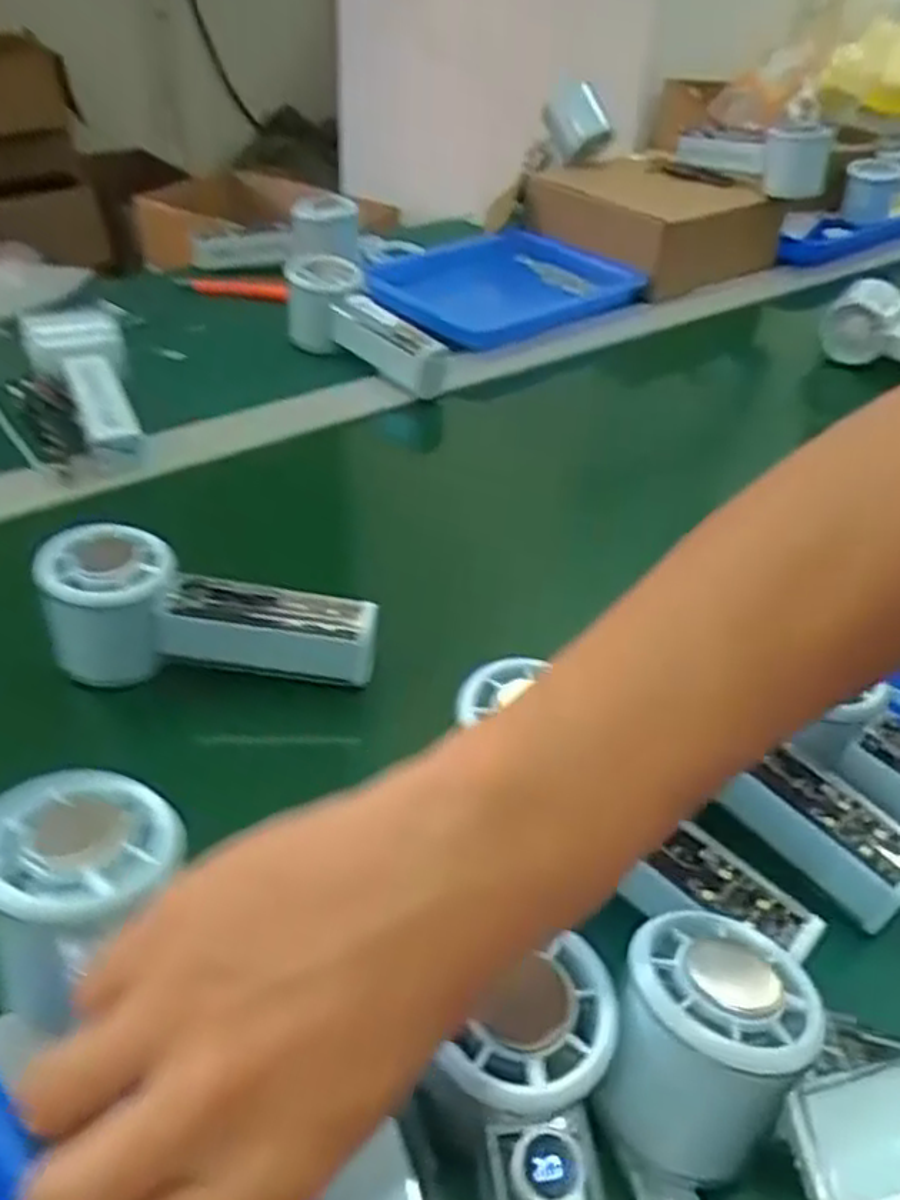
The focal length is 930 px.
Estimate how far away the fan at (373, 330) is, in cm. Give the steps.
Edges: (287, 288), (449, 358)
Actual size ~ 13.3 cm
Apparent size = sqrt((449 - 287)**2 + (358 - 288)**2) = 176 px
Depth = focal length * actual size / apparent size = 930 * 13.3 / 176 = 70.3 cm
